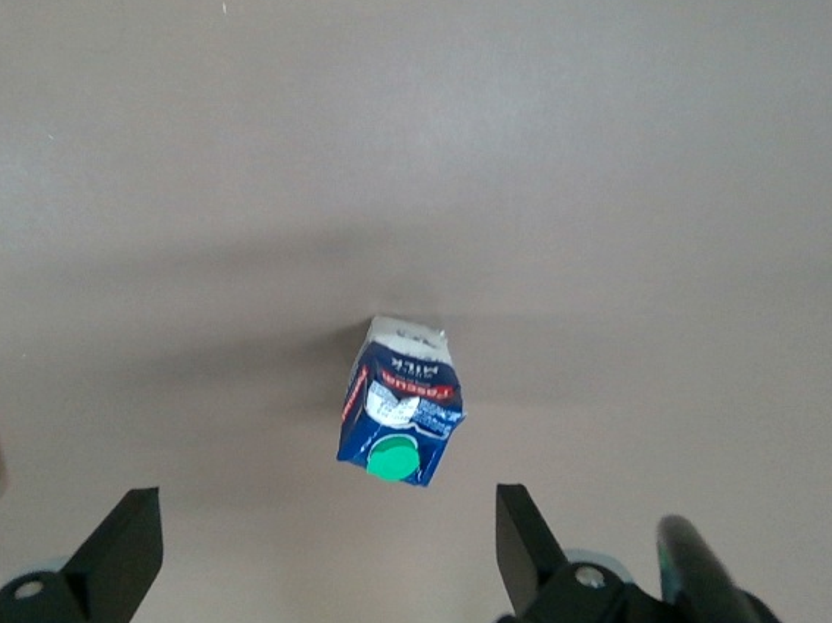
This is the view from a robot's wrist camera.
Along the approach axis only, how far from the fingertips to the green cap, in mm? 210 millimeters
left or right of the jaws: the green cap right
